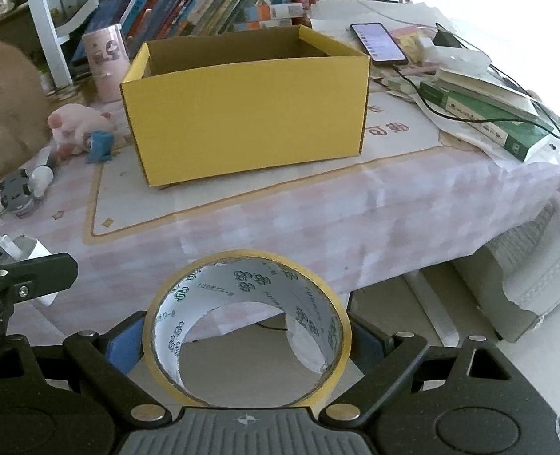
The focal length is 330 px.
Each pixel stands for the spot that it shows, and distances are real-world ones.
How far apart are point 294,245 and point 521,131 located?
1.218ft

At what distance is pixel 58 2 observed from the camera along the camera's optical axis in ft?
2.118

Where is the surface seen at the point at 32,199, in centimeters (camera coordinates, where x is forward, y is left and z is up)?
(32.8, 30.5, 3.8)

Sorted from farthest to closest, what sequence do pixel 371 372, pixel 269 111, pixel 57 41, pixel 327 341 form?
pixel 57 41, pixel 269 111, pixel 327 341, pixel 371 372

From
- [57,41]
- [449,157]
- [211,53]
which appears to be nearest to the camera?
[449,157]

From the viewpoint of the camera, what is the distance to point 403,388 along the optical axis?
0.068 metres

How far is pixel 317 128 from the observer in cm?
33.0

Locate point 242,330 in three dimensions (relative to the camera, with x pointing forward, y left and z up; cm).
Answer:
(100.7, 11.4, -32.4)

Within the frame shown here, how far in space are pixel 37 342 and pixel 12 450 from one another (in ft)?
1.382

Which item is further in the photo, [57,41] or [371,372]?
[57,41]

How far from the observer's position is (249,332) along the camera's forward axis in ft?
3.295

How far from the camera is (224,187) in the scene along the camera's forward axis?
0.337m

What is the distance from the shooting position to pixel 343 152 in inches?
14.08

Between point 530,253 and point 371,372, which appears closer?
point 371,372

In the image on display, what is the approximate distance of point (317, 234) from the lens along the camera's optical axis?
1.133 ft

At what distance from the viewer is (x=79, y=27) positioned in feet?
1.981

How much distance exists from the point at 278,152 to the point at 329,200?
2.86 inches

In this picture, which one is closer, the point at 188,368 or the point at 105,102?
the point at 105,102

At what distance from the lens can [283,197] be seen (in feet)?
1.056

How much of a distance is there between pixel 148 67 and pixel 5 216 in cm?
28.8

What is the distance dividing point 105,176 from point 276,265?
330 millimetres

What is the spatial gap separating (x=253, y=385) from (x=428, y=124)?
0.801 metres

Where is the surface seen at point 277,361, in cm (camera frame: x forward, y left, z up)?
(93.2, 0.1, -39.7)
